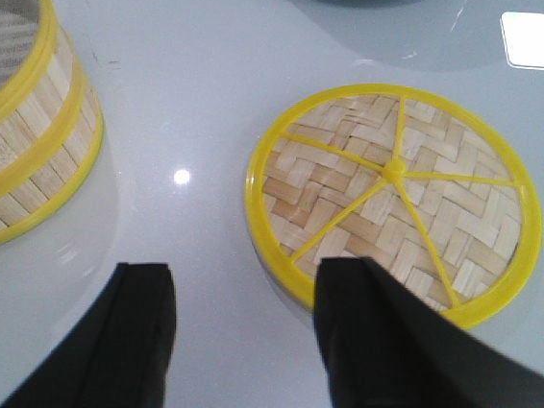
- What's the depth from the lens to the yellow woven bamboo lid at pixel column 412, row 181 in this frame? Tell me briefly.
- Its depth is about 351mm.
